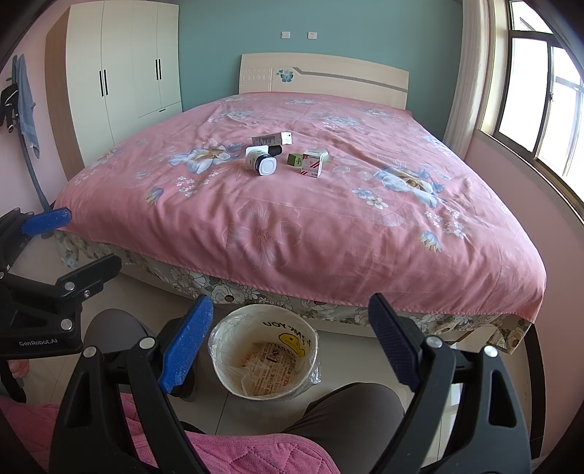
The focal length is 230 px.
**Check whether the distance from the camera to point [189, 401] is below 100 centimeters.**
Yes.

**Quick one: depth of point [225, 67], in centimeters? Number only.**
195.0

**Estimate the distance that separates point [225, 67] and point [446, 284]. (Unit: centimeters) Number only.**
281.3

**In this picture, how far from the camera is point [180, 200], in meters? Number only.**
0.447

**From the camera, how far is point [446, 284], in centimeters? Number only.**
37.0

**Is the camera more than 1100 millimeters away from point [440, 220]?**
No.

